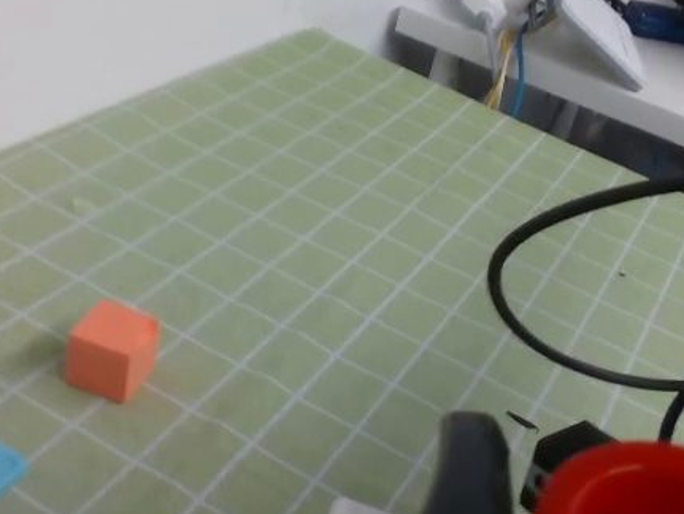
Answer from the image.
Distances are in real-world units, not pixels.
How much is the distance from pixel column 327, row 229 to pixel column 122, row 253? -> 6.0 inches
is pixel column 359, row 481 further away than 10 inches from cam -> yes
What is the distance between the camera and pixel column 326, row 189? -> 29.5 inches
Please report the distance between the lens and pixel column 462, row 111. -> 36.5 inches
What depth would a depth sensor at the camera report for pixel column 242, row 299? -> 24.1 inches
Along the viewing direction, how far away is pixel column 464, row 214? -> 30.0 inches
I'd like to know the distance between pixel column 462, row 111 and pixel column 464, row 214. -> 7.8 inches
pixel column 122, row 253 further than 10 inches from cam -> yes
